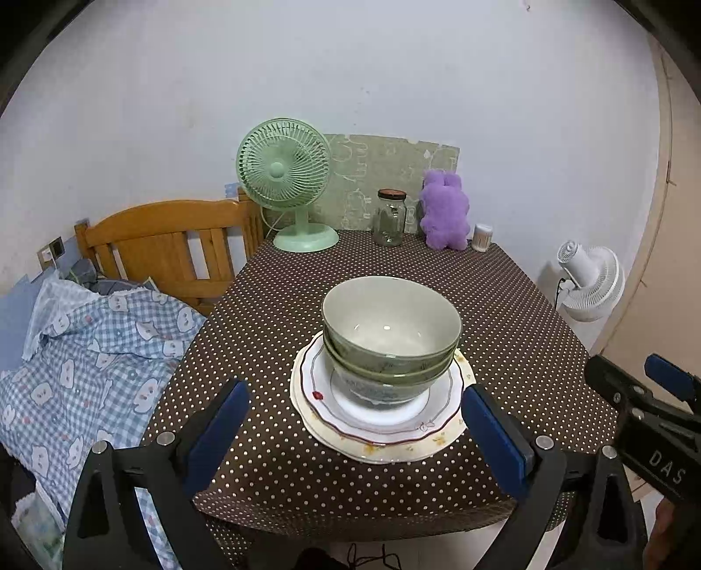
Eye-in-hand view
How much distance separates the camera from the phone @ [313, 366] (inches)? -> There isn't a phone in this view.
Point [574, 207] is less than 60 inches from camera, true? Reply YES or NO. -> YES
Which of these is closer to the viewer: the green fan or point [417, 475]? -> point [417, 475]
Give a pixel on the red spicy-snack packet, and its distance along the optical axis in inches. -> There isn't a red spicy-snack packet in this view.
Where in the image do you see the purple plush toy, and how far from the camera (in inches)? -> [444, 210], 25.1 inches
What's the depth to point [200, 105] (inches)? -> 20.6 inches
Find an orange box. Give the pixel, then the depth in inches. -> The camera can't see the orange box from here.
